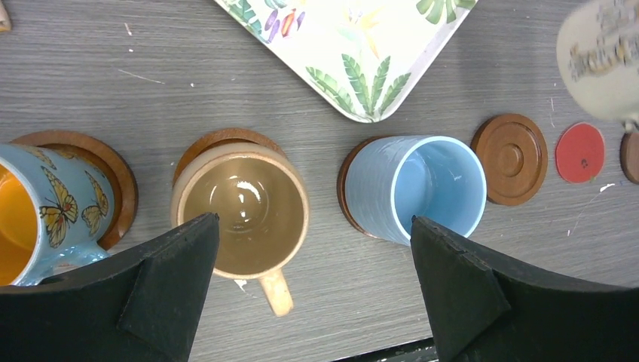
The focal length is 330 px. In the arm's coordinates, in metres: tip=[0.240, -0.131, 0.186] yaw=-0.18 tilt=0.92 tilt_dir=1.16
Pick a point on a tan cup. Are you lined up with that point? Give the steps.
Tan cup: at (238, 181)
Going straight down, the gripper lands at: (268, 205)
Error right in the image ≈ -0.025 m
Error up in the image ≈ 0.021 m
Image right, in the arm's axes = (cos(yaw), sin(yaw)) = (cos(-0.18), sin(-0.18)) = (0.984, -0.179)
Image up, in the arm's axes = (-sin(yaw), cos(yaw)) = (0.179, 0.984)
Move = error right × image right + error up × image up = -0.025 × (0.984, -0.179) + 0.021 × (0.179, 0.984) = (-0.021, 0.025) m
Goal = tip + move = (0.240, -0.131) + (-0.021, 0.025) = (0.219, -0.106) m
Distance to move = √((-0.021)² + 0.025²) = 0.033 m
Lined up (within 0.02 m)? 0.033 ≥ 0.02, so no
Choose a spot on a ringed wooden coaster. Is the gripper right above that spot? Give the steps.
Ringed wooden coaster: at (67, 141)
Going straight down, the gripper lands at: (268, 205)
Error right in the image ≈ -0.159 m
Error up in the image ≈ 0.052 m
Image right, in the arm's axes = (cos(yaw), sin(yaw)) = (cos(-0.18), sin(-0.18)) = (0.984, -0.179)
Image up, in the arm's axes = (-sin(yaw), cos(yaw)) = (0.179, 0.984)
Move = error right × image right + error up × image up = -0.159 × (0.984, -0.179) + 0.052 × (0.179, 0.984) = (-0.147, 0.080) m
Goal = tip + move = (0.240, -0.131) + (-0.147, 0.080) = (0.093, -0.051) m
Distance to move = √((-0.147)² + 0.080²) = 0.167 m
Lined up (within 0.02 m)? 0.167 ≥ 0.02, so no
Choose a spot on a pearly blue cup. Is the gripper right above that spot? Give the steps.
Pearly blue cup: at (416, 175)
Going straight down, the gripper lands at: (268, 205)
Error right in the image ≈ 0.156 m
Error up in the image ≈ 0.028 m
Image right, in the arm's axes = (cos(yaw), sin(yaw)) = (cos(-0.18), sin(-0.18)) = (0.984, -0.179)
Image up, in the arm's axes = (-sin(yaw), cos(yaw)) = (0.179, 0.984)
Move = error right × image right + error up × image up = 0.156 × (0.984, -0.179) + 0.028 × (0.179, 0.984) = (0.159, 0.000) m
Goal = tip + move = (0.240, -0.131) + (0.159, 0.000) = (0.399, -0.131) m
Distance to move = √(0.159² + 0.000²) = 0.159 m
Lined up (within 0.02 m)? 0.159 ≥ 0.02, so no
